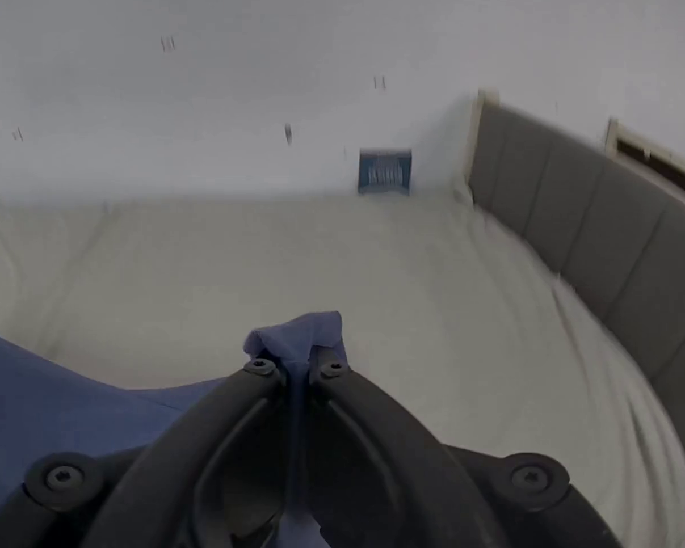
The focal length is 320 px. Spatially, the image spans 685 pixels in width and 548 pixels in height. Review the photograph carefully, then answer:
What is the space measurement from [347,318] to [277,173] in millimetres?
579

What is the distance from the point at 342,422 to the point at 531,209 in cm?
78.5

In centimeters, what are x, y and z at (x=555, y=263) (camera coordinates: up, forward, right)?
(0.2, 62.5, 47.3)

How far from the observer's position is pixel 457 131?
96.6cm

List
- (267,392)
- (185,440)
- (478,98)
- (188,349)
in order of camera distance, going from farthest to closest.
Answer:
(478,98) > (188,349) > (267,392) > (185,440)

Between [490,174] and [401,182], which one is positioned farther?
[401,182]

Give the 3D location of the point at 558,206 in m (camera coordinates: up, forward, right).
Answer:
(0.122, 0.602, 0.477)

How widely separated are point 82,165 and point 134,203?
0.254 m

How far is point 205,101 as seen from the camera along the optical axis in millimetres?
759

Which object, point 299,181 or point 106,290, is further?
point 299,181

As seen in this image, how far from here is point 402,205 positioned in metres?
0.922

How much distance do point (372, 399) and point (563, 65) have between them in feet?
4.583

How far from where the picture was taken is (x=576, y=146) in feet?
1.736

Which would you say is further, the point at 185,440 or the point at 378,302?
the point at 378,302

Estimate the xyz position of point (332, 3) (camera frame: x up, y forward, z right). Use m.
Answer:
(0.722, 0.659, -0.001)

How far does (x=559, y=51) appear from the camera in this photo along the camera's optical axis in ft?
2.735

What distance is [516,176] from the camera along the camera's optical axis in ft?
2.393

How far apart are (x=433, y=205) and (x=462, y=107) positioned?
0.355 metres

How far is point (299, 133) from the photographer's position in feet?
2.879

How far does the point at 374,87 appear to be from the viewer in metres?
0.833

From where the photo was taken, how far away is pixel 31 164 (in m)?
0.714

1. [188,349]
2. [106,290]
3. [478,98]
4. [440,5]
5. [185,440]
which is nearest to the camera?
[185,440]

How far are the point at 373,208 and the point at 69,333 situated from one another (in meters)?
0.793
